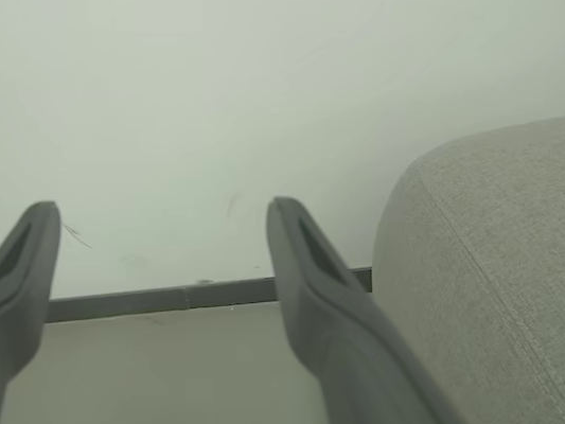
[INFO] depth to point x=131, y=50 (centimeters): 68.5
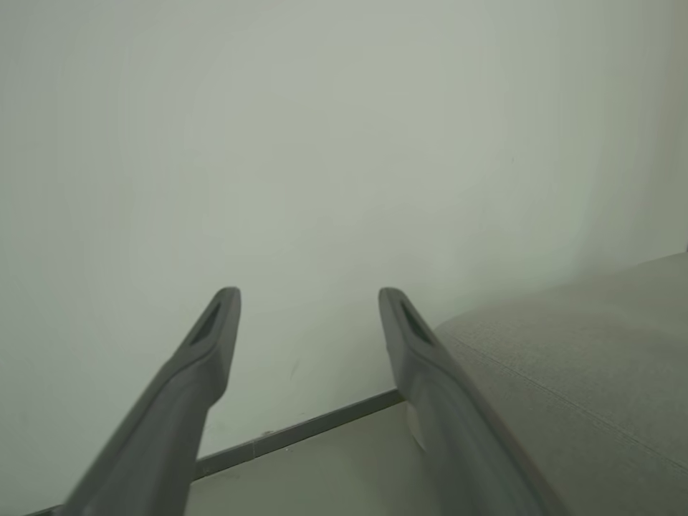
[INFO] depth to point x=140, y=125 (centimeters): 50.1
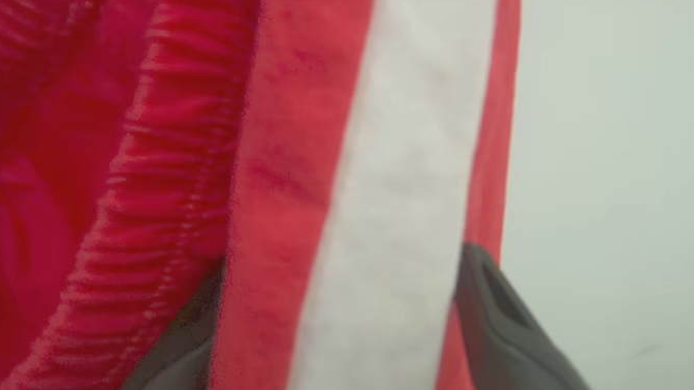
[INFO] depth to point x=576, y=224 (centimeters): 72.0
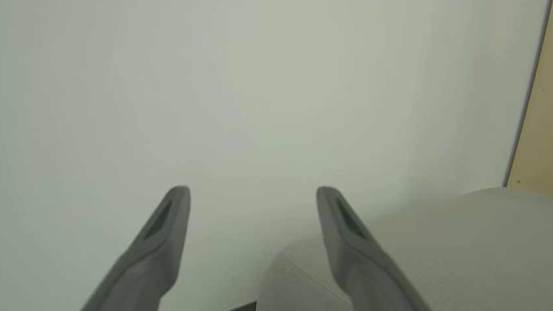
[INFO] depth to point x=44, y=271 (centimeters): 55.7
